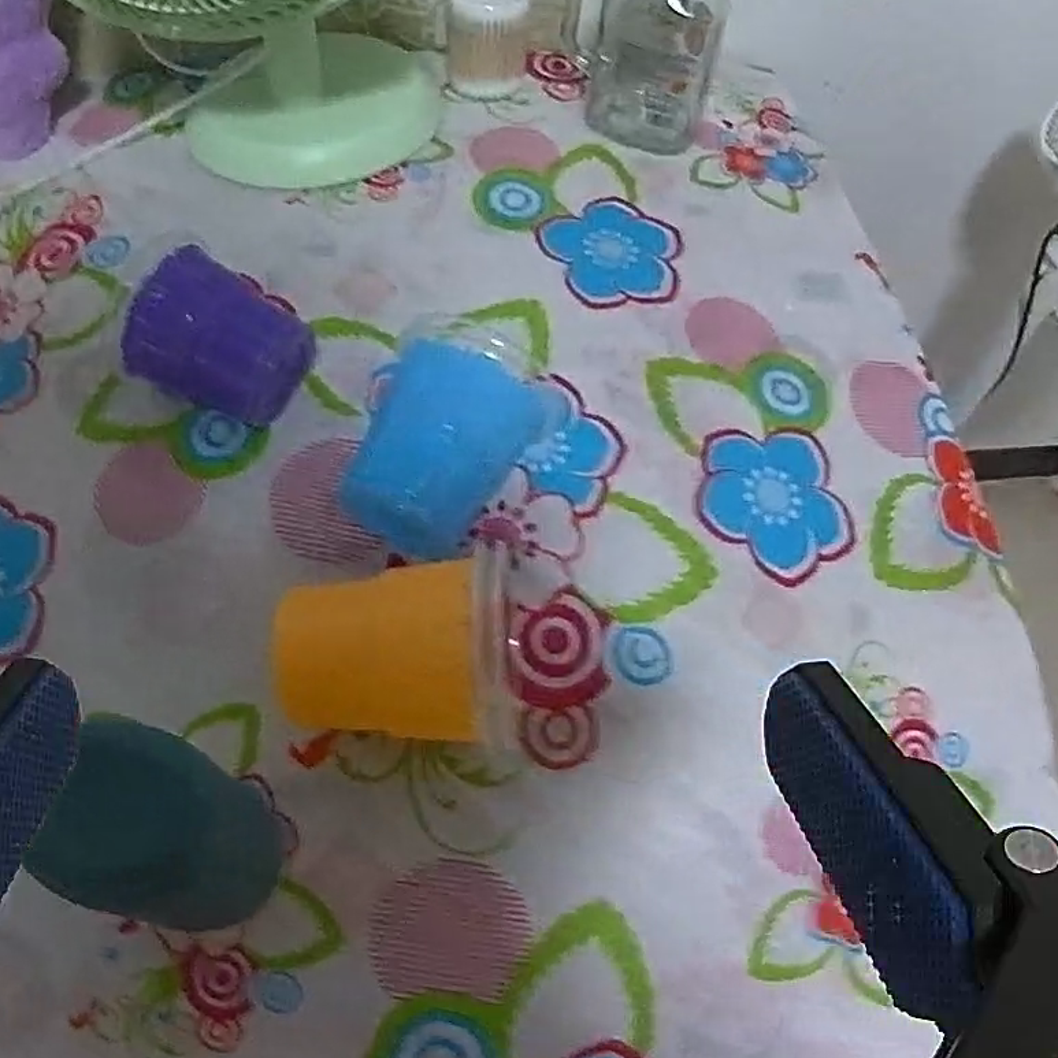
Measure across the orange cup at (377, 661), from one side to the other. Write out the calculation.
Physical size ≈ 5.8 cm
Edge pixels: (377, 574), (377, 735)
Apparent size = 735 - 574 = 161 px
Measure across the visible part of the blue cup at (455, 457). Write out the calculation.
Physical size ≈ 6.5 cm
Edge pixels: (376, 393), (499, 493)
Apparent size = sqrt((499 - 376)^2 + (493 - 393)^2) = 159 px
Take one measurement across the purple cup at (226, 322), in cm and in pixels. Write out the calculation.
Physical size ≈ 6.4 cm
Edge pixels: (181, 399), (252, 279)
Apparent size = sqrt((252 - 181)^2 + (399 - 279)^2) = 139 px
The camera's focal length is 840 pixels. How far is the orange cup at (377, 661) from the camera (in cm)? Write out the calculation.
Depth = focal length * physical size / apparent size = 840 * 5.8 / 161 = 30.3 cm
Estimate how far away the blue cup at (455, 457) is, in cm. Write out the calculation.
Depth = focal length * physical size / apparent size = 840 * 6.5 / 159 = 34.3 cm
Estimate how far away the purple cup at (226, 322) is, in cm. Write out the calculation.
Depth = focal length * physical size / apparent size = 840 * 6.4 / 139 = 38.7 cm
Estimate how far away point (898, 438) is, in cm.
39.5
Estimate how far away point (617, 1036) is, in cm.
24.4
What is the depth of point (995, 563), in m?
0.351
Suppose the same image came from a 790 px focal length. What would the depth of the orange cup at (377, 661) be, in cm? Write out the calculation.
Depth = focal length * physical size / apparent size = 790 * 5.8 / 161 = 28.5 cm
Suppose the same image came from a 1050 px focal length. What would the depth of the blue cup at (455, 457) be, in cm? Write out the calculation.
Depth = focal length * physical size / apparent size = 1050 * 6.5 / 159 = 42.9 cm
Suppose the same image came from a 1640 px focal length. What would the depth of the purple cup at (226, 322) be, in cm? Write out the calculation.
Depth = focal length * physical size / apparent size = 1640 * 6.4 / 139 = 75.5 cm
